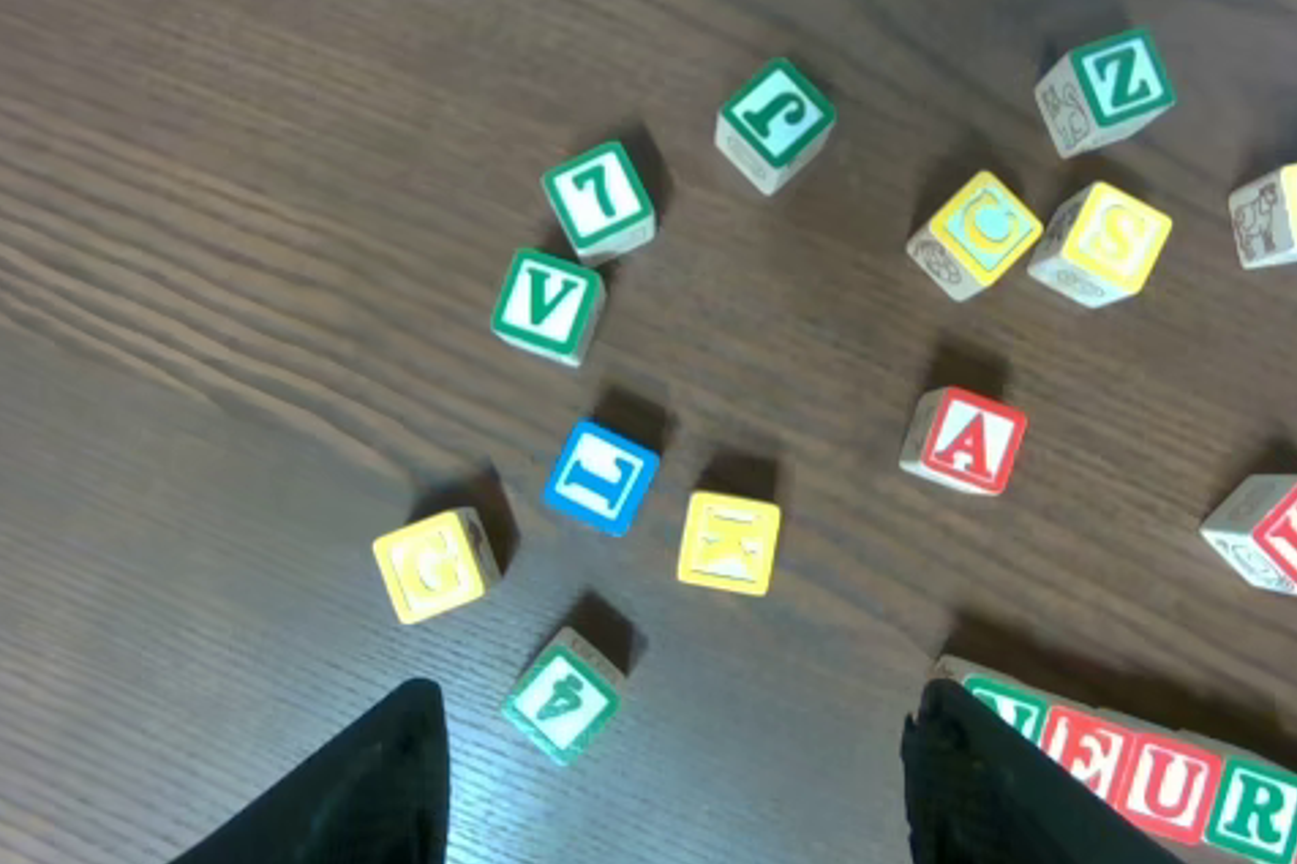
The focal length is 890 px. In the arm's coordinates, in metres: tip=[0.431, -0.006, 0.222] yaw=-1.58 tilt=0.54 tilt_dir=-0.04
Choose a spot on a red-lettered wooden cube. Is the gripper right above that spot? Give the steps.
Red-lettered wooden cube: pixel (965, 432)
Where the gripper would land: (652, 562)
Offset right in the picture ≈ 0.104 m
Offset up in the picture ≈ 0.047 m
Picture right, in the arm's axes = (cos(yaw), sin(yaw)) = (cos(-1.58), sin(-1.58)) = (-0.009, -1.000)
Picture up, in the arm's axes = (-sin(yaw), cos(yaw)) = (1.000, -0.009)
Move = offset right × picture right + offset up × picture up = 0.104 × (-0.009, -1.000) + 0.047 × (1.000, -0.009) = (0.046, -0.104) m
New position = tip + move = (0.431, -0.006) + (0.046, -0.104) = (0.477, -0.110) m
Distance to move = √(0.046² + (-0.104)²) = 0.114 m
Lined up (within 0.02 m)? 0.114 ≥ 0.02, so no
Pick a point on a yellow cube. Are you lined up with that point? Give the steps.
Yellow cube: pixel (723, 557)
Where the gripper would land: (652, 562)
Offset right in the picture ≈ 0.023 m
Offset up in the picture ≈ 0.004 m
Picture right, in the arm's axes = (cos(yaw), sin(yaw)) = (cos(-1.58), sin(-1.58)) = (-0.009, -1.000)
Picture up, in the arm's axes = (-sin(yaw), cos(yaw)) = (1.000, -0.009)
Move = offset right × picture right + offset up × picture up = 0.023 × (-0.009, -1.000) + 0.004 × (1.000, -0.009) = (0.004, -0.023) m
New position = tip + move = (0.431, -0.006) + (0.004, -0.023) = (0.435, -0.029) m
Distance to move = √(0.004² + (-0.023)²) = 0.023 m
Lined up (within 0.02 m)? 0.023 ≥ 0.02, so no
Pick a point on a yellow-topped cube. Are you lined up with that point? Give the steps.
Yellow-topped cube: pixel (976, 238)
Where the gripper would land: (652, 562)
Offset right in the picture ≈ 0.108 m
Offset up in the picture ≈ 0.112 m
Picture right, in the arm's axes = (cos(yaw), sin(yaw)) = (cos(-1.58), sin(-1.58)) = (-0.009, -1.000)
Picture up, in the arm's axes = (-sin(yaw), cos(yaw)) = (1.000, -0.009)
Move = offset right × picture right + offset up × picture up = 0.108 × (-0.009, -1.000) + 0.112 × (1.000, -0.009) = (0.111, -0.109) m
New position = tip + move = (0.431, -0.006) + (0.111, -0.109) = (0.542, -0.115) m
Distance to move = √(0.111² + (-0.109)²) = 0.156 m
Lined up (within 0.02 m)? 0.156 ≥ 0.02, so no
